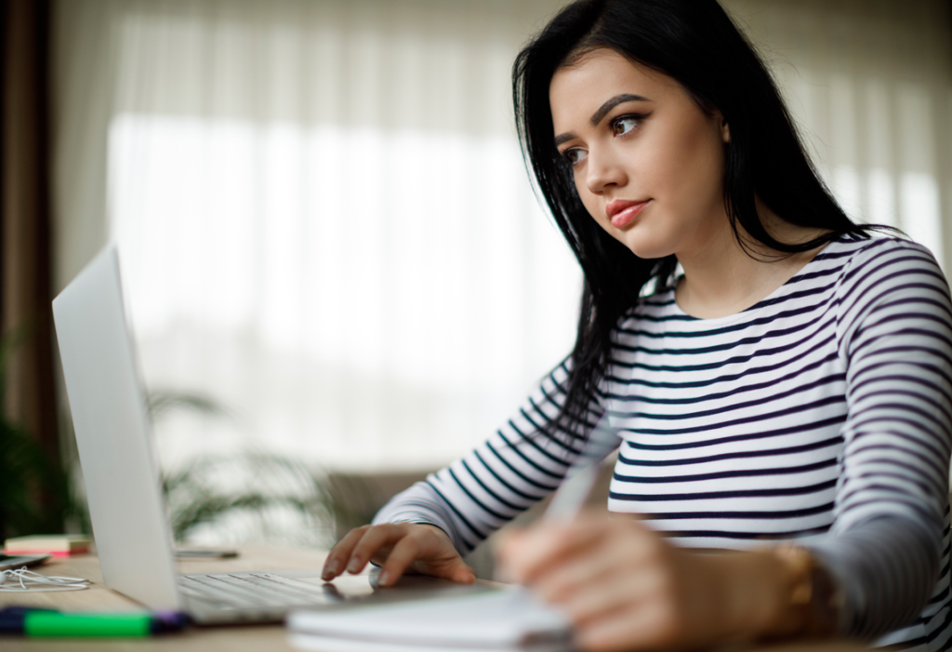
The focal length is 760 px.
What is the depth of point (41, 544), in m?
1.132
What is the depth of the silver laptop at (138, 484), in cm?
59.0
